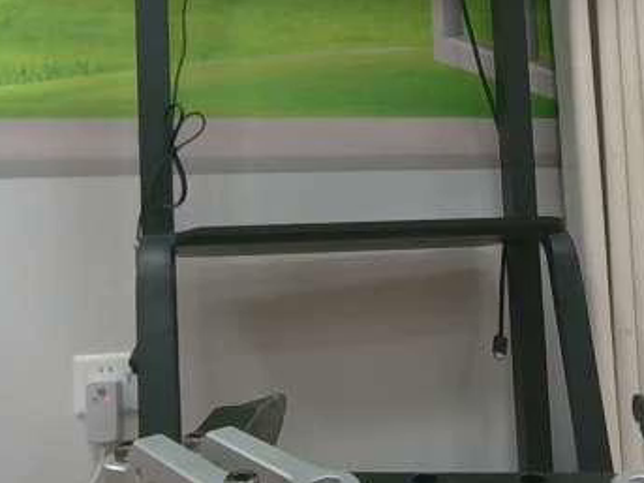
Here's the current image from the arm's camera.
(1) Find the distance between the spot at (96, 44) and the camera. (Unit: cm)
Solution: 110.7 cm
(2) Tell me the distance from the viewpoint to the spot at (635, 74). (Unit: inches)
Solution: 42.0 in
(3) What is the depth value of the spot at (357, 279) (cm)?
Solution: 114.1 cm
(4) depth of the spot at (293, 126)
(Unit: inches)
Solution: 44.8 in
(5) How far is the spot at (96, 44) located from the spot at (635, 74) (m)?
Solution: 0.800 m
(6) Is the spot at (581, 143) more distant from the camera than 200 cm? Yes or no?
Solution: No
